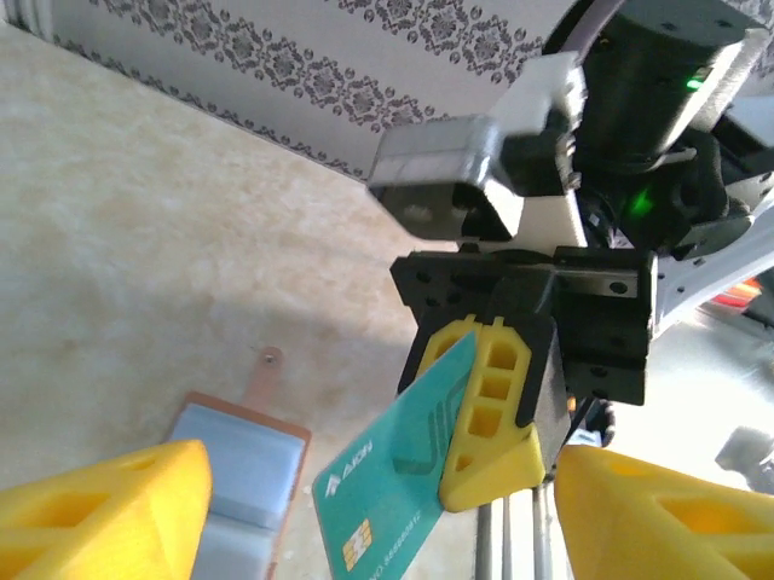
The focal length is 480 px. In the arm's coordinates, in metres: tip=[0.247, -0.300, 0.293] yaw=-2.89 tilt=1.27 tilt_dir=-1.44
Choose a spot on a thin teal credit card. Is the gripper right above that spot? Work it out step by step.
Thin teal credit card: at (377, 502)
Spot straight below the gripper: (343, 513)
Gap right in the picture ≈ 0.011 m
Gap up in the picture ≈ 0.007 m
Picture right, in the arm's axes = (cos(yaw), sin(yaw)) = (cos(-2.89), sin(-2.89)) = (-0.969, -0.249)
Picture up, in the arm's axes = (-sin(yaw), cos(yaw)) = (0.249, -0.969)
Move = gap right · picture right + gap up · picture up = 0.011 · (-0.969, -0.249) + 0.007 · (0.249, -0.969) = (-0.009, -0.010) m
New position = tip + move = (0.247, -0.300) + (-0.009, -0.010) = (0.238, -0.310) m
Distance to move = √((-0.009)² + (-0.010)²) = 0.013 m
Lined up (within 0.02 m)? 0.013 < 0.02, so yes
